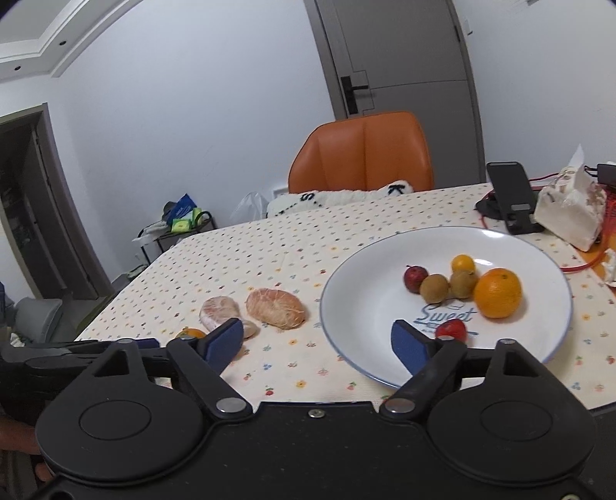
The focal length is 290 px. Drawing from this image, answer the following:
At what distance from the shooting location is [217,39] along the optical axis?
1.376m

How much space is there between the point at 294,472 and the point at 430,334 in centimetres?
19.4

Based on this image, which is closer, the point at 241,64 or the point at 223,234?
the point at 223,234

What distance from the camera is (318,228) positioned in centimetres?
47.3

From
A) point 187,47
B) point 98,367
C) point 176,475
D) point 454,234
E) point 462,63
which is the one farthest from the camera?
point 187,47

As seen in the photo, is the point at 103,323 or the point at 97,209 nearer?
the point at 103,323

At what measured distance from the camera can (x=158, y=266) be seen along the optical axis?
0.510m

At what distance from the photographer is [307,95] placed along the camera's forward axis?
152.1cm

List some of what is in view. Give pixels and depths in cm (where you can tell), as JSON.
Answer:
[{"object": "tissue pack", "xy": [570, 212]}, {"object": "small yellow fruit", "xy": [463, 264], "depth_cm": 23.9}, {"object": "white plate", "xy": [358, 292], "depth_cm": 25.6}, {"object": "black phone stand", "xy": [514, 196], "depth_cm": 31.8}, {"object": "dark red fruit", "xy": [415, 278], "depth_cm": 24.8}]

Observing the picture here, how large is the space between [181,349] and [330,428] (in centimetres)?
5.4

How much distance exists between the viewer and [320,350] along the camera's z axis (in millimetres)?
230

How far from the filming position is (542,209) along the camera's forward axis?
268 millimetres

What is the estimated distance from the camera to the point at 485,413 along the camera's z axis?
0.048 meters

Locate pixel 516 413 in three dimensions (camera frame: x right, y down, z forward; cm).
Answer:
(4.4, 3.6, 4.5)

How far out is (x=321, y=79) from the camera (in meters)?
1.463

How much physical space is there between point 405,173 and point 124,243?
8.311 ft

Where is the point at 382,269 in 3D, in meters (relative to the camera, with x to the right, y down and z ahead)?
(0.064, 0.016, 0.277)

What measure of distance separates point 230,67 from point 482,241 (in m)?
1.827
